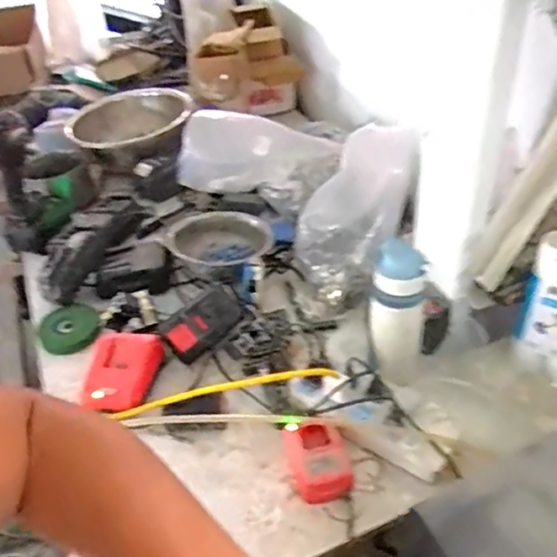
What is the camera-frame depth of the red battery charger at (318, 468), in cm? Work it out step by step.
Edges: (312, 422), (327, 502)
Real span across the view ≈ 10.1 cm
Span in pixels = sqrt((327 - 312)^2 + (502 - 422)^2) = 81 px
Focal length ≈ 580 px
Depth = focal length * real span / span in pixels = 580 * 10.1 / 81 = 72.3 cm
